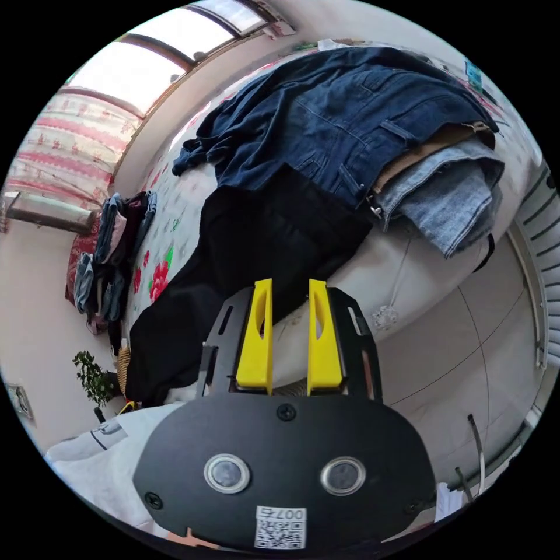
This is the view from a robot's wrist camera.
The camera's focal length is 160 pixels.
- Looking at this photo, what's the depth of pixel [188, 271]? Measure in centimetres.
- 31.9 centimetres
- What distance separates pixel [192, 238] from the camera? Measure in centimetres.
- 35.5 centimetres
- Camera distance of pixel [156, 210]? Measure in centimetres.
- 58.9 centimetres
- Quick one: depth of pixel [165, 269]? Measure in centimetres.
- 41.9 centimetres
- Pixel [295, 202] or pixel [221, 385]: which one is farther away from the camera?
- Pixel [295, 202]
